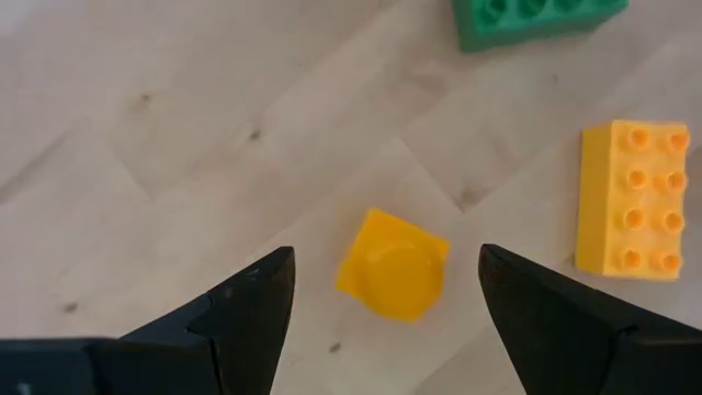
Are my fingertips within 26 centimeters of the long yellow block at pixel column 634, row 200? (yes/no) yes
Are my fingertips within 24 centimeters of the green block at pixel column 535, row 18? (yes/no) yes
Are my fingertips within 3 centimeters of the small yellow block at pixel column 392, row 267? (yes/no) yes
